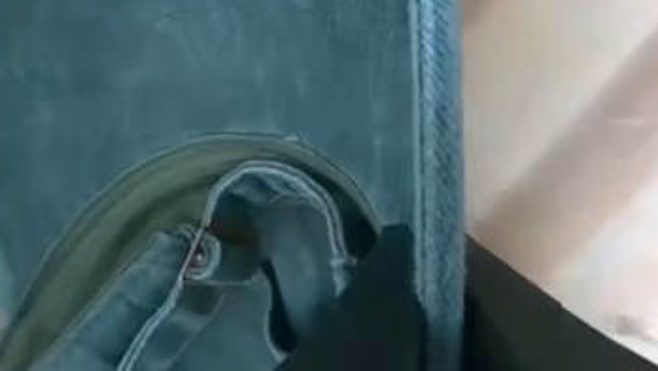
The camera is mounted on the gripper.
Please compare point (x=467, y=14) and point (x=433, y=17) and say which is nearer to the camera.
a) point (x=433, y=17)
b) point (x=467, y=14)
a

what depth is point (x=609, y=317) at
a) 12.6 inches
b) 6.7 inches
c) 3.6 inches
d) 1.9 inches
b

Is the distance from the camera to point (x=437, y=171) smaller than the distance from the camera to point (x=84, y=74)?
a) No
b) Yes
b

How far from the camera would you say point (x=104, y=36) is?
a) 6.3 inches
b) 4.4 inches
c) 8.8 inches
d) 3.1 inches
a

So how far away from us is point (x=34, y=97) in this picture?
a) 6.6 inches
b) 2.1 inches
c) 11.7 inches
d) 3.7 inches
a

Find the real distance, not the image one, between point (x=437, y=171) and point (x=609, y=317).
a) 2.7 inches
b) 4.6 inches
b

Between point (x=34, y=97) and point (x=433, y=17), what's the distance?
a) 8.2 inches
b) 5.0 inches
b

